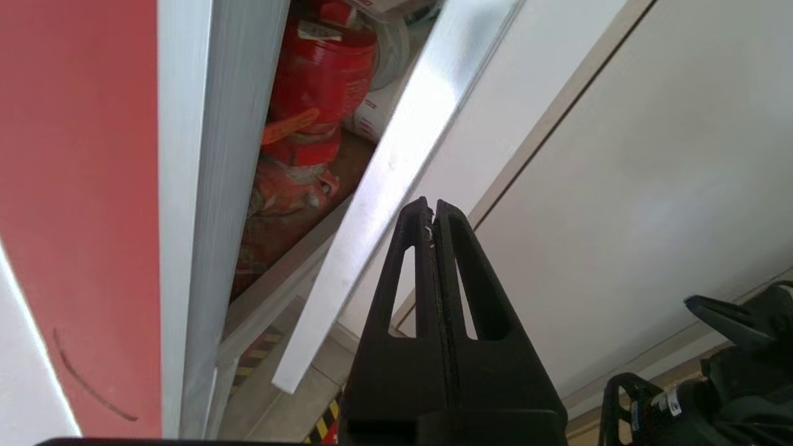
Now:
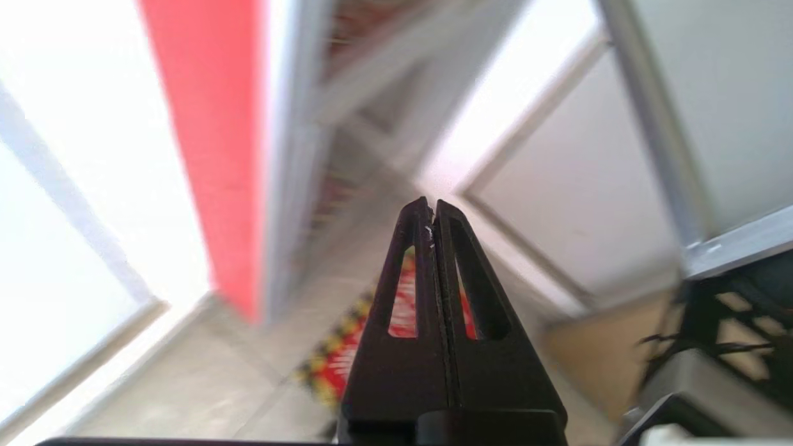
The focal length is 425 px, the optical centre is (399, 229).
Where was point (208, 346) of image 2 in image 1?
out of view
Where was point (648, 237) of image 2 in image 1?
[568, 364]
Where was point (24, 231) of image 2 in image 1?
out of view
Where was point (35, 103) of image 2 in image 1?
out of view
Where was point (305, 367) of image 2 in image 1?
out of view
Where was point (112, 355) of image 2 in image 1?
out of view
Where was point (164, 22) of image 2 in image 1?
[62, 289]
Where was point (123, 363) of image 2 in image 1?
out of view
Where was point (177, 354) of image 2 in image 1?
out of view
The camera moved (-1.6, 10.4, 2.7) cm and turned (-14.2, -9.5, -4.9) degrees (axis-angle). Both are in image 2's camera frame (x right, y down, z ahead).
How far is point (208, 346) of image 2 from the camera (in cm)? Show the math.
Same point in image 1: out of view, so can't triangulate
Depth ≈ 114.0 cm
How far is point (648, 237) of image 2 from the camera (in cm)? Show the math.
Same point in image 1: (568, 364)
Lens distortion: small
With the camera's turn undone = (568, 364) rotated by (14.2, 9.5, 4.9) degrees = (636, 278)
Disparity in y = 278 - 237 = 41 px
Pixels from centre = 278 - 229 = 49 px
Depth = (focal length · move down - pixels from centre · move ahead) / disparity = (425 · 10.4 - 49 · 2.7) / 41 = (4420 - 132.3) / 41 = 4287.7 / 41 = 104.6 cm
